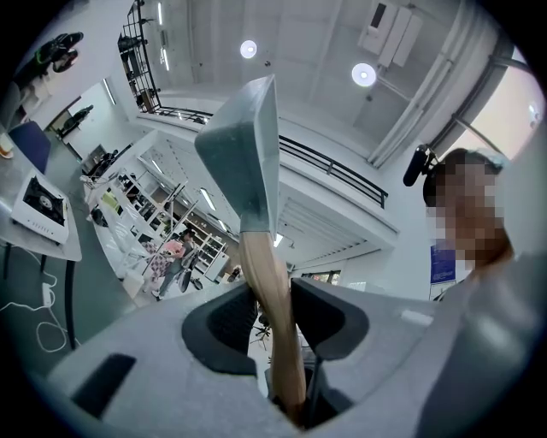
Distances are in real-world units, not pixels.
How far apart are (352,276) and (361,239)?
807mm

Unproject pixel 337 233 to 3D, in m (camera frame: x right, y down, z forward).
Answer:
(1.386, 0.386, 2.636)

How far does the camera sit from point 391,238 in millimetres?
1751

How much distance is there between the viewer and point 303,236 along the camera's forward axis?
3388 millimetres

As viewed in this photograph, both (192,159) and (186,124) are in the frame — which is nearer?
(186,124)

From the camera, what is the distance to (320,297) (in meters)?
0.062

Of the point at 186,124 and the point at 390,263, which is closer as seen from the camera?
the point at 390,263

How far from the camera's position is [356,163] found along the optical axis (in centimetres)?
278.9

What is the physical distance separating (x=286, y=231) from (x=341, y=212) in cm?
188.6

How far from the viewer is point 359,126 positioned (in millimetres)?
2587

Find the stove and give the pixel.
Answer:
(42, 202)

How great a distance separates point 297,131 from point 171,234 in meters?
3.739

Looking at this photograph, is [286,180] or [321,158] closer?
[286,180]

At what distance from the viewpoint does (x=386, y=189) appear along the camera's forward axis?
2351 mm

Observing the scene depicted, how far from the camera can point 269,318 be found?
81mm

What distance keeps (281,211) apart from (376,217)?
72.41 inches

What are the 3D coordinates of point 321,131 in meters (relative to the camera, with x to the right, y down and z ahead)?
(1.384, -2.454, 3.198)

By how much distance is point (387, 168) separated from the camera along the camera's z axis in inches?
99.49
